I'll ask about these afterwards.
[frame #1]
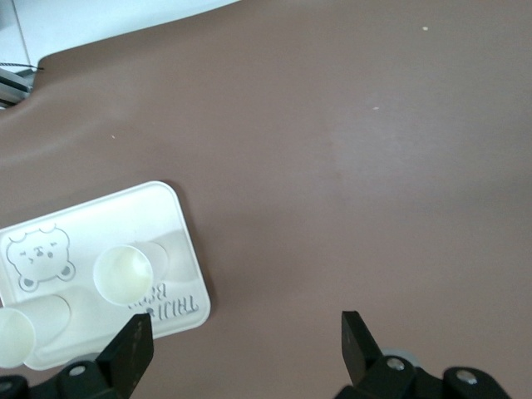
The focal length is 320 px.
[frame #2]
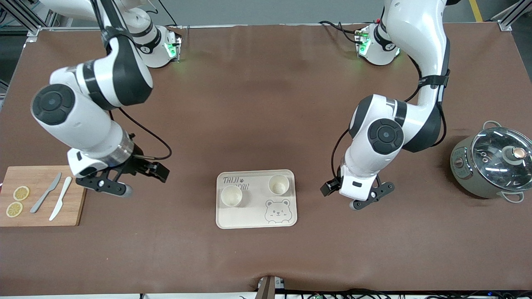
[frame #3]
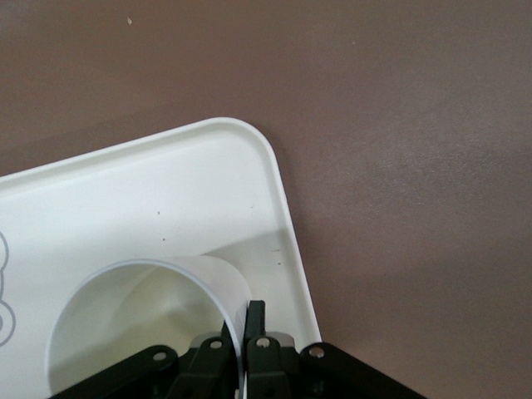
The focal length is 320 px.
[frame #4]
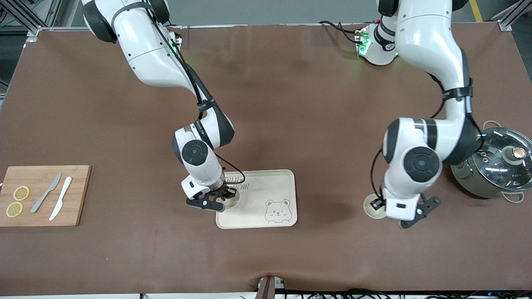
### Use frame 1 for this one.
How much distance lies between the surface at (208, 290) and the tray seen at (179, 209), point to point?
about 128 mm

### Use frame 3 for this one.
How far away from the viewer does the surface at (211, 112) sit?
about 203 mm

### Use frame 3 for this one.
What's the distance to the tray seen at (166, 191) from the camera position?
about 201 mm

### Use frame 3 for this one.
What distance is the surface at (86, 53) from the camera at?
about 210 mm

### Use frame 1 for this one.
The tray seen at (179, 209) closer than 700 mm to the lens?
yes

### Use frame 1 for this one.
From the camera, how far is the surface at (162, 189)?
about 469 mm

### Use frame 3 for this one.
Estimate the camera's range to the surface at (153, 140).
about 196 mm

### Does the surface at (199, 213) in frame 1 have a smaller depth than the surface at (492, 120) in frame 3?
no

